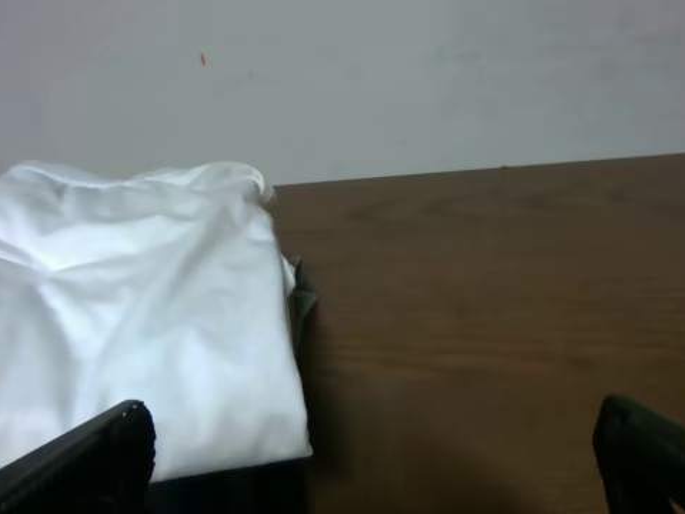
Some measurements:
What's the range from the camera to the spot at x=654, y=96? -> ~21 inches.
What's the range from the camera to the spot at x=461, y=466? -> ~10 inches.
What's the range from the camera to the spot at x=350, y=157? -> ~23 inches.
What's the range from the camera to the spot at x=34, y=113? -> ~23 inches.
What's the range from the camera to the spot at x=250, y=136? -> ~23 inches.
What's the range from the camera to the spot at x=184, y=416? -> ~7 inches.
